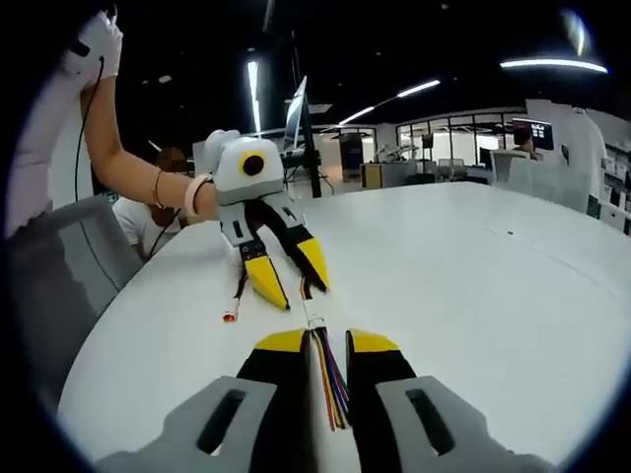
The estimated depth of the spot at pixel (425,84) from the camera is 322.8 centimetres.
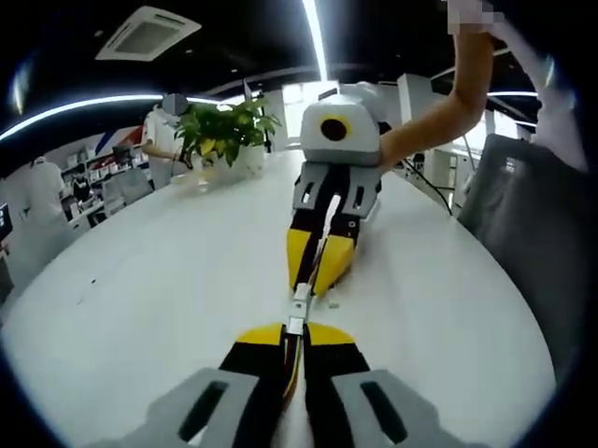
The estimated depth of the spot at pixel (215,243) from the camera is 27.0 centimetres.
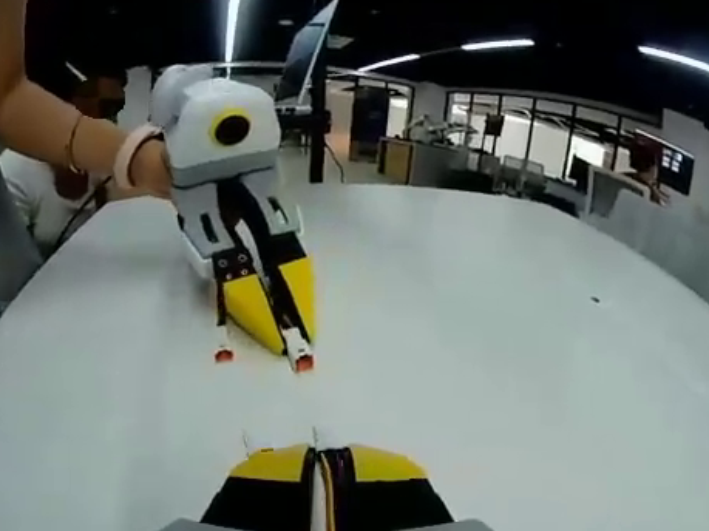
The estimated depth of the spot at pixel (217,436) from the camera is 12.0 centimetres.
